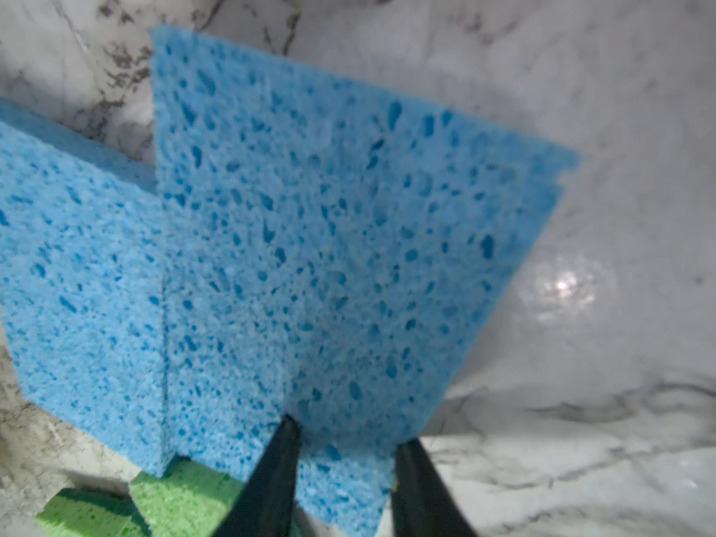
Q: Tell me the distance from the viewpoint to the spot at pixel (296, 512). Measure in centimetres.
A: 12.1cm
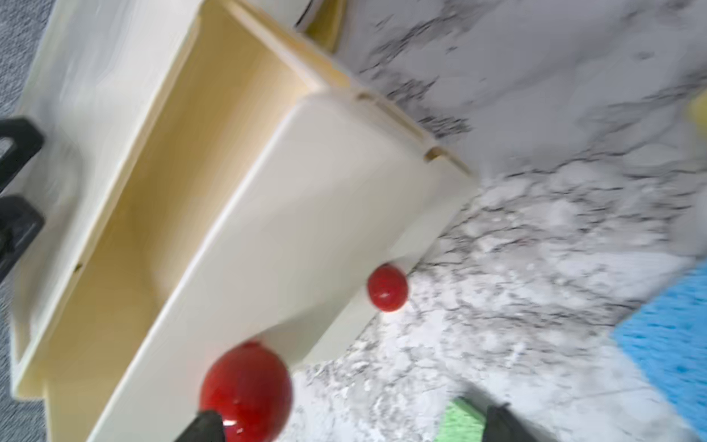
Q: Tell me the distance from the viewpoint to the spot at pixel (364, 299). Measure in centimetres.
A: 28.7cm
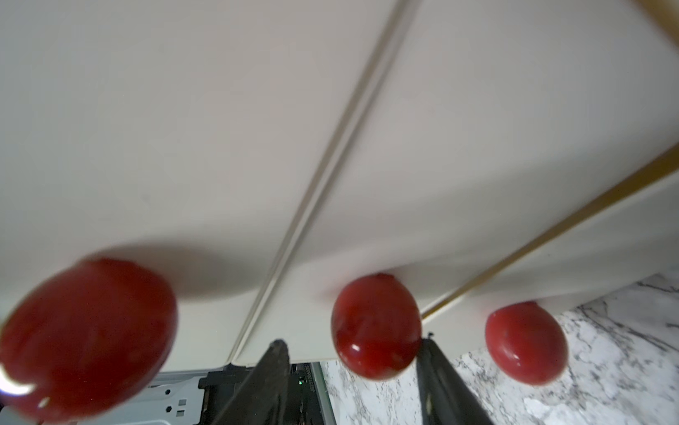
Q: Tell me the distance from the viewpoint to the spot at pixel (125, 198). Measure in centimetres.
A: 5.5cm
